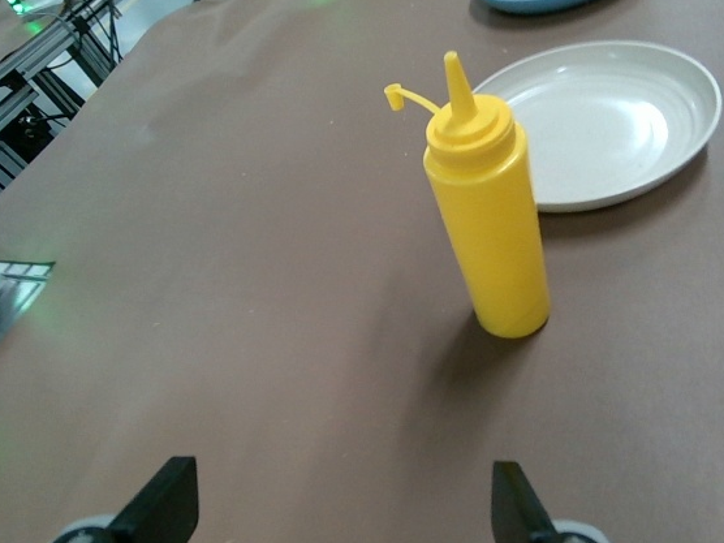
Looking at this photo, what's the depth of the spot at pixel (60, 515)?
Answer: about 34.7 centimetres
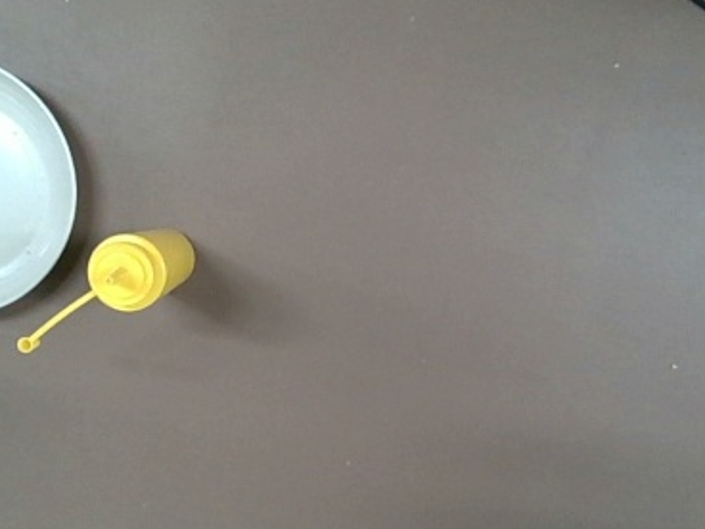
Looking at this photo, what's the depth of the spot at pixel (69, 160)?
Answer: about 55.2 centimetres
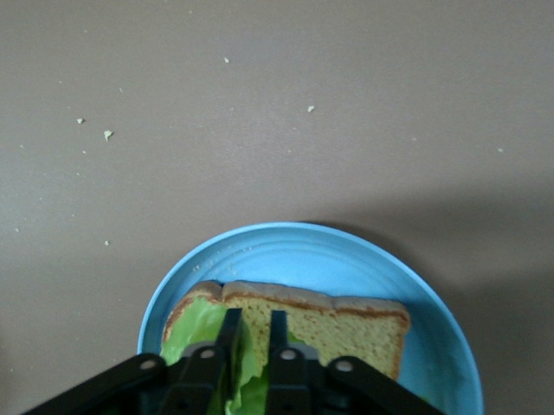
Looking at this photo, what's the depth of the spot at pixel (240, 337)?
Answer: about 16.3 centimetres
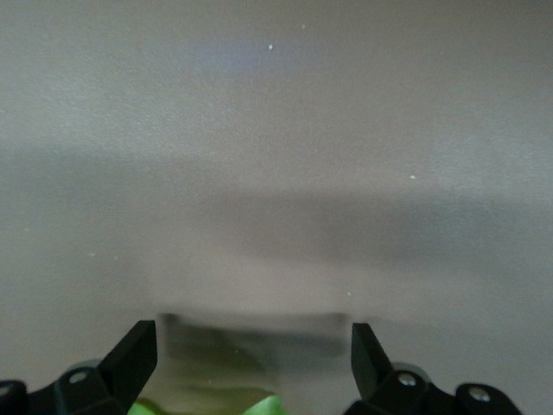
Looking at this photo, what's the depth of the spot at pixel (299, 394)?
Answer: about 16.0 centimetres
